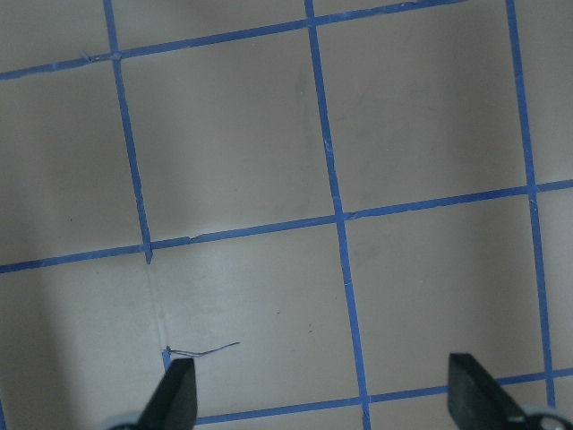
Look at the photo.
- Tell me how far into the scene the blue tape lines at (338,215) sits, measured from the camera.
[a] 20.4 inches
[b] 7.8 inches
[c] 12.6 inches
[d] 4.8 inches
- a
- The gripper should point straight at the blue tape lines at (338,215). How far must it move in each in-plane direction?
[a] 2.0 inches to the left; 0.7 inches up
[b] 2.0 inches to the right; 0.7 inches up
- b
